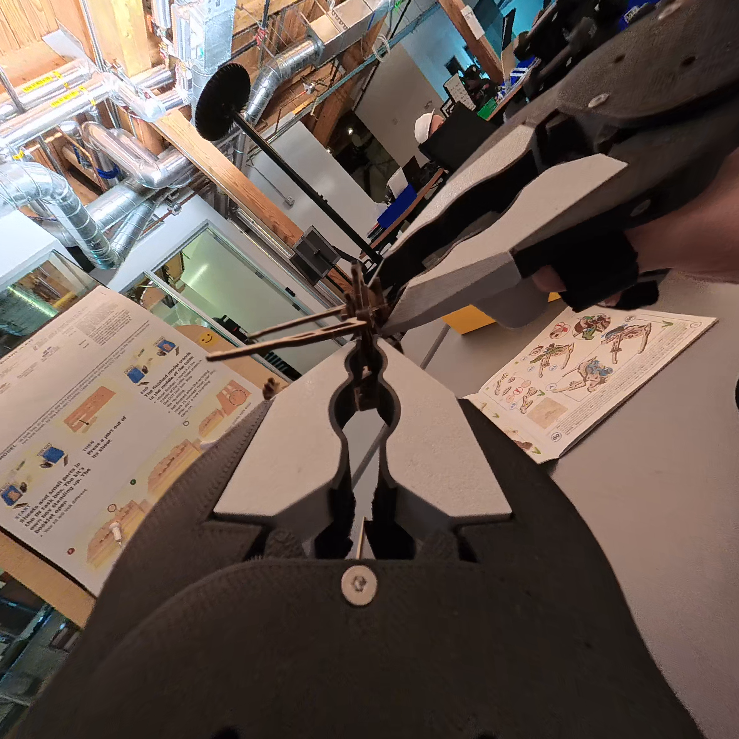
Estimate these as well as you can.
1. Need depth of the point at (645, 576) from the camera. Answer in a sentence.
Relative to the camera, the point at (645, 576) sits at a depth of 16.9 cm.
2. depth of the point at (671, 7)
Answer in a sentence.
Measured from the camera, the point at (671, 7) is 11.2 cm away.
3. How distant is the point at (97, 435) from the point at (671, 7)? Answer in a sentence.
The straight-line distance between the point at (671, 7) and the point at (97, 435) is 56.6 cm.
